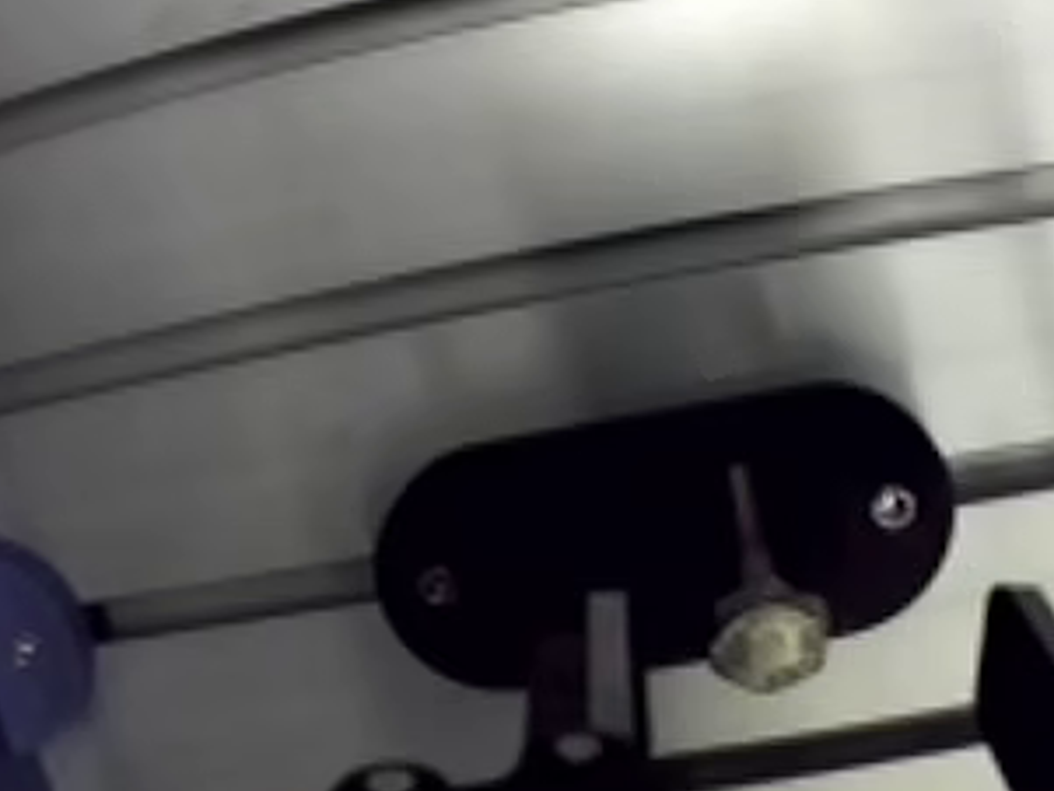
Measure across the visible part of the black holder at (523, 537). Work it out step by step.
Physical span: about 10.4 cm
Edges: (373, 587), (953, 488)
Span in pixels = sqrt((953 - 373)^2 + (587 - 488)^2) = 588 px
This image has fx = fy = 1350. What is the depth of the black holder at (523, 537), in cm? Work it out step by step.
Depth = focal length * physical span / span in pixels = 1350 * 10.4 / 588 = 23.9 cm
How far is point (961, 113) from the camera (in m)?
0.221
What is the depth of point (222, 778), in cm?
26.7
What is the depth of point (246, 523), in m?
0.250
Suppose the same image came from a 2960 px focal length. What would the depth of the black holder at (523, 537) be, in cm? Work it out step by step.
Depth = focal length * physical span / span in pixels = 2960 * 10.4 / 588 = 52.4 cm
